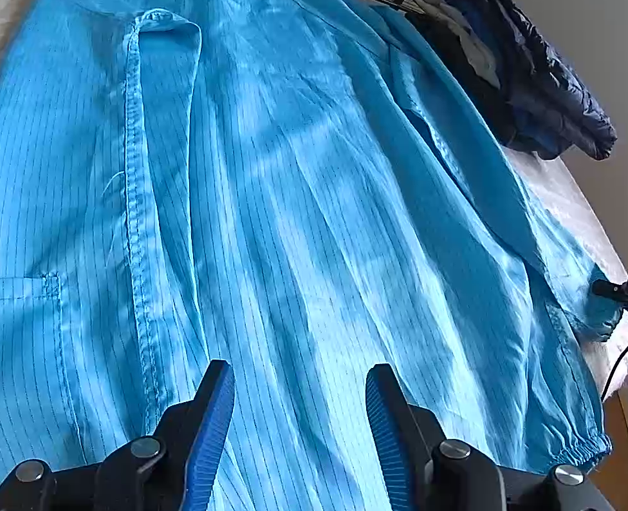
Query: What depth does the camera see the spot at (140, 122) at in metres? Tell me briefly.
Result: Close to 0.230 m.
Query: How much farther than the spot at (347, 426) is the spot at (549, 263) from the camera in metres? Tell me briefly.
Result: Around 0.163 m deeper.
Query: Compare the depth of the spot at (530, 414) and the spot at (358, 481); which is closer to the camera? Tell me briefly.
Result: It's the spot at (358, 481).
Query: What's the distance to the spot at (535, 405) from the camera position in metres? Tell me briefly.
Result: 0.248 m from the camera.
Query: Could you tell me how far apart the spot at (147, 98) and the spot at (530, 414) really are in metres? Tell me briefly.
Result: 0.356 m or so.
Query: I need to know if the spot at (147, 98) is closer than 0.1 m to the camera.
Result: No
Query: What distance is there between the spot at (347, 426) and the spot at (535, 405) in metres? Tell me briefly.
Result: ~0.161 m
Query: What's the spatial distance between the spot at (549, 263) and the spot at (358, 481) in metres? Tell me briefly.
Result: 0.297 m or so.
